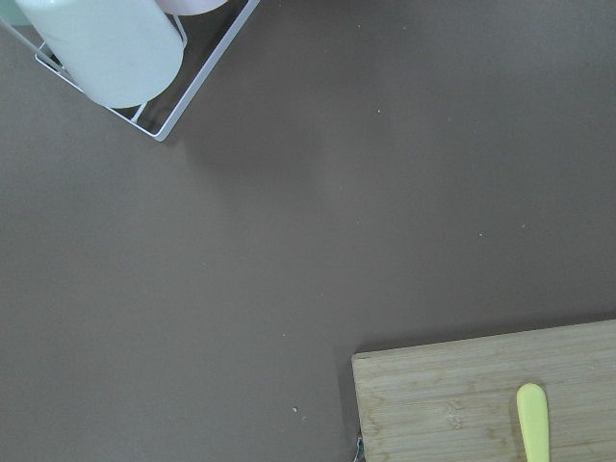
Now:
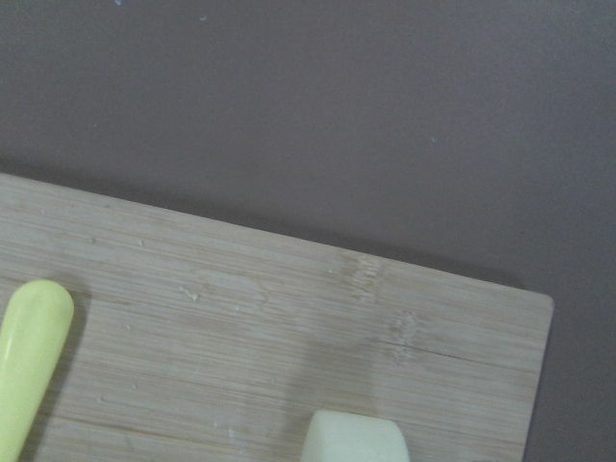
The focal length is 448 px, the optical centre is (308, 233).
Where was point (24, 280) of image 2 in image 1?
[513, 387]
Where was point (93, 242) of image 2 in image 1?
[535, 357]
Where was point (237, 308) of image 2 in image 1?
[614, 366]
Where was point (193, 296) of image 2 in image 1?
[592, 367]
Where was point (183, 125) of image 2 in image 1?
[536, 282]
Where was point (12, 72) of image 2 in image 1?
[446, 287]
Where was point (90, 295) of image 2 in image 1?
[544, 384]
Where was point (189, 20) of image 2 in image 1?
[517, 229]
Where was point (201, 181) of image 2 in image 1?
[557, 307]
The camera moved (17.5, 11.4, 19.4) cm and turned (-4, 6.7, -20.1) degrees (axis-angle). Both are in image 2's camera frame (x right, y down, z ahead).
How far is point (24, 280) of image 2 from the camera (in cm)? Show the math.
In image 1: (513, 387)
Lens distortion: small
Without the rotation = (513, 387) rotated by (4, -6.7, 20.1) degrees = (394, 396)
Parallax in x = 394 - 24 = 370 px
Pixels from centre = 394 - 308 = 86 px
Depth = (focal length · move right - pixels from centre · move ahead) / parallax = (448 · 17.5 - 86 · 19.4) / 370 = (7840 - 1668.4) / 370 = 6171.6 / 370 = 16.7 cm
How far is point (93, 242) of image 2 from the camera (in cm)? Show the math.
In image 1: (535, 357)
Lens distortion: small
Without the rotation = (535, 357) rotated by (4, -6.7, 20.1) degrees = (423, 377)
Parallax in x = 423 - 93 = 330 px
Pixels from centre = 423 - 308 = 115 px
Depth = (focal length · move right - pixels from centre · move ahead) / parallax = (448 · 17.5 - 115 · 19.4) / 330 = (7840 - 2231) / 330 = 5609 / 330 = 17.0 cm
